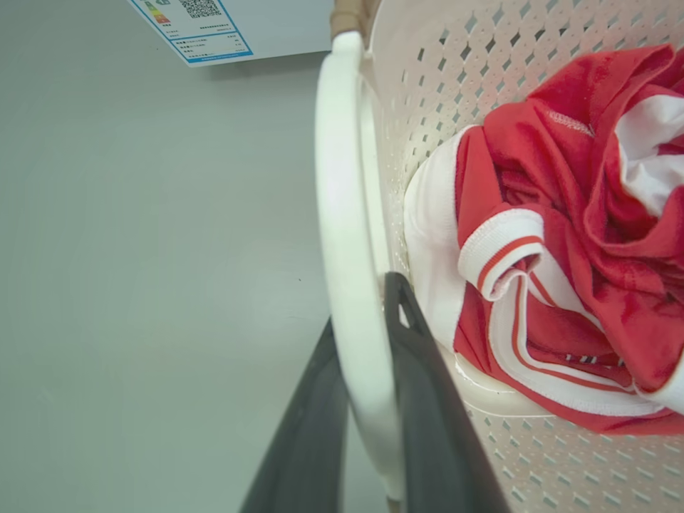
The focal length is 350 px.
distance camera the point at (88, 375)
Measure in centimeters. 35.8cm.
What distance separates the point at (11, 409) from the point at (64, 150)? Measure in centimeters. 26.9cm.
Estimate the camera's range to the point at (185, 297). Measure in centimeters. 36.0cm.
What depth would a depth sensor at the camera report for the point at (34, 479)? Measure in centimeters. 35.0cm.
how far away is the point at (7, 263) from the camera in this shot
Measure in centimeters. 37.0cm.
